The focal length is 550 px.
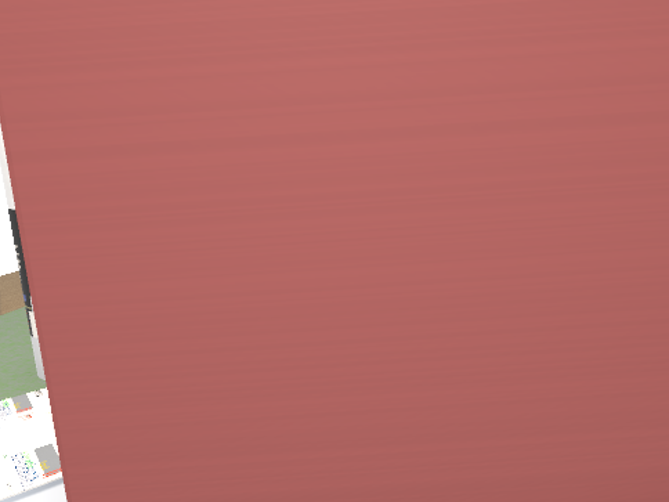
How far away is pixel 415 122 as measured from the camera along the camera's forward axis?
0.708ft

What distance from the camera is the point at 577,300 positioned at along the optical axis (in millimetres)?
232

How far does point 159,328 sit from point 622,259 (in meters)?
0.196

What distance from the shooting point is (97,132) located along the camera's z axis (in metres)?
0.212

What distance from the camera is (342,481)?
244 millimetres

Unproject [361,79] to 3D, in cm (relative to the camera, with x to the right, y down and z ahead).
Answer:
(1.0, -6.6, 21.2)

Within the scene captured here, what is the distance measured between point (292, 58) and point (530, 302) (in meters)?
0.139

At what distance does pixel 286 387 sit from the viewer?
235mm

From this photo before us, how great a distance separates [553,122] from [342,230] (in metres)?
0.094

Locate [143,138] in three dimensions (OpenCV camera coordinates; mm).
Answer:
(-75, -44, 213)

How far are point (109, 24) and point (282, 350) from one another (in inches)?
5.68

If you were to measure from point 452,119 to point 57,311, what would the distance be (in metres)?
0.179

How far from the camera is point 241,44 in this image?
20.8 cm

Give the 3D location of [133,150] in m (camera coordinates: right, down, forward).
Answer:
(-0.079, -0.040, 0.214)

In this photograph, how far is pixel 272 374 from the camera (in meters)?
0.233

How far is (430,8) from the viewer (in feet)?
0.683

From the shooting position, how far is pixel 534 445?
24.4cm
